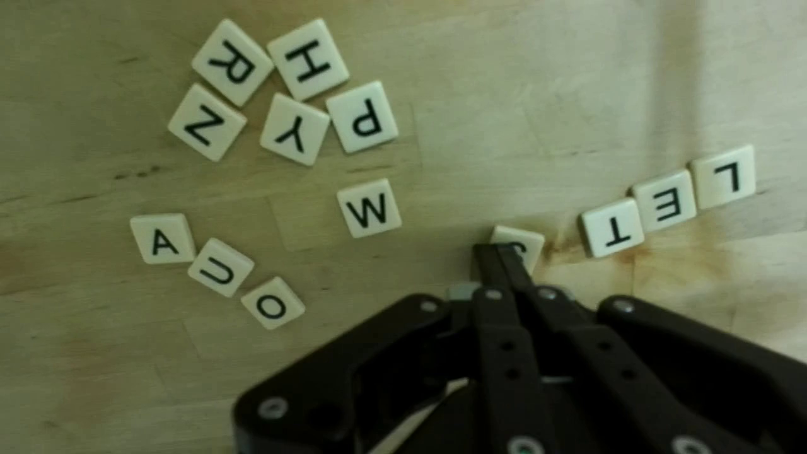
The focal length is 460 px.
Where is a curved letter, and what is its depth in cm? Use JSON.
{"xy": [533, 243], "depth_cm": 17.3}
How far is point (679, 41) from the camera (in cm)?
14.1
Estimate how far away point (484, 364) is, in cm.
9.1
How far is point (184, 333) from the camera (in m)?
0.192
